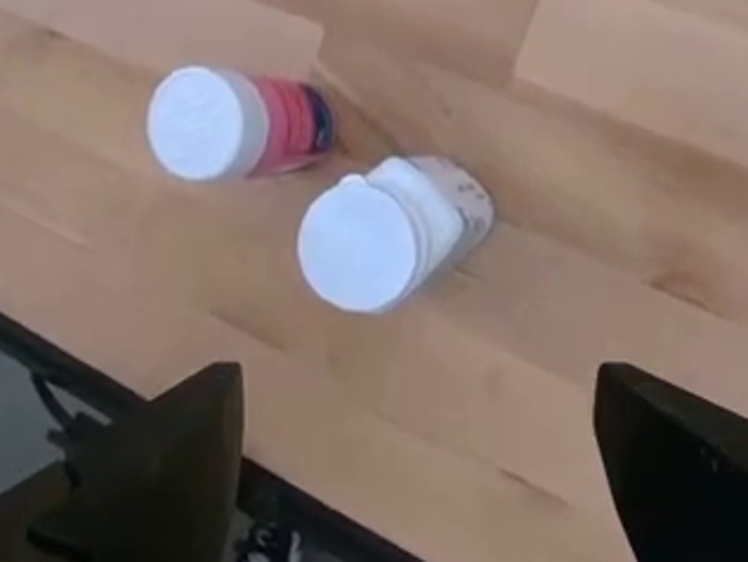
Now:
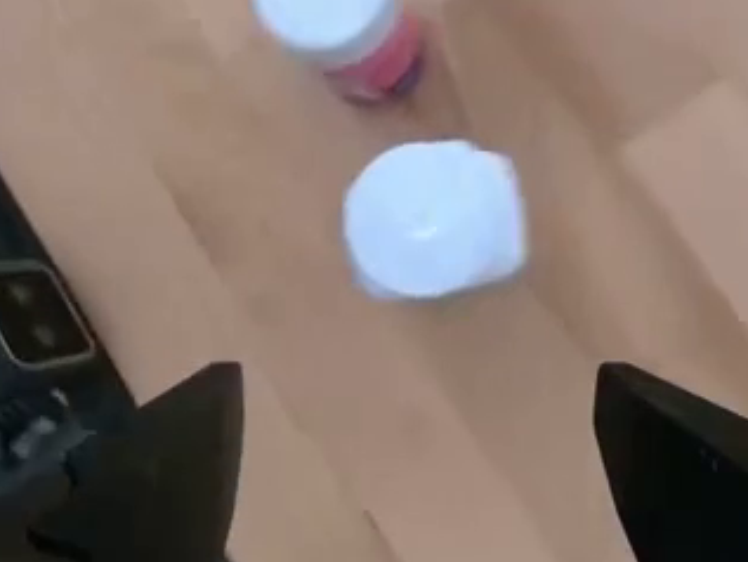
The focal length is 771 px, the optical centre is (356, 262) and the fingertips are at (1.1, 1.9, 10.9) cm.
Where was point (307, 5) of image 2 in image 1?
[197, 147]
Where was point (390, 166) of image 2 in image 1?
[314, 220]
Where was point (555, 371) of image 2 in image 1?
[579, 281]
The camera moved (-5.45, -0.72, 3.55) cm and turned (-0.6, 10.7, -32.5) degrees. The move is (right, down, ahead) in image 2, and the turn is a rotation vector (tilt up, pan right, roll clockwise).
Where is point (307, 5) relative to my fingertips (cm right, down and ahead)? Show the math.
Same point in image 1: (197, 147)
Lens distortion: small
Without the rotation = (197, 147) rotated by (0.6, -10.7, 32.5) degrees = (143, 21)
Parallax in x = 143 − 307 = -164 px
Pixels from centre = 143 − 356 = -213 px
Depth = (focal length × move right − pixels from centre × move ahead) ÷ parallax = (771 × (-5.45) − (-213) × 3.55) ÷ (-164) = (-4201.95 − (-756.15)) ÷ (-164) = -3445.8 ÷ (-164) = 21.0 cm
Right of the camera = (x − centre x) × depth ÷ focal length = (307 − 356) × 21.0 ÷ 771 = -1.3 cm
Down from the camera = (y − centre y) × depth ÷ focal length = (5 − 262) × 21.0 ÷ 771 = -7.0 cm
Offset = (right, down, depth) − fingertips = (-1.3, -7.0, 21.0) − (1.1, 1.9, 10.9) = (-2.4, -8.9, 10.1) cm
If I closed now, would that point be between the fingertips? no
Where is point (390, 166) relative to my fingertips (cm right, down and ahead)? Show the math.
Same point in image 1: (314, 220)
Lens distortion: small
Without the rotation = (314, 220) rotated by (0.6, -10.7, 32.5) degrees = (207, 154)
Parallax in x = 207 − 390 = -183 px
Pixels from centre = 207 − 356 = -149 px
Depth = (focal length × move right − pixels from centre × move ahead) ÷ parallax = (771 × (-5.45) − (-149) × 3.55) ÷ (-183) = (-4201.95 − (-528.95)) ÷ (-183) = -3673 ÷ (-183) = 20.1 cm
Right of the camera = (x − centre x) × depth ÷ focal length = (390 − 356) × 20.1 ÷ 771 = 0.9 cm
Down from the camera = (y − centre y) × depth ÷ focal length = (166 − 262) × 20.1 ÷ 771 = -2.5 cm
Offset = (right, down, depth) − fingertips = (0.9, -2.5, 20.1) − (1.1, 1.9, 10.9) = (-0.2, -4.4, 9.2) cm
If I closed now, would that point be between the fingertips? no
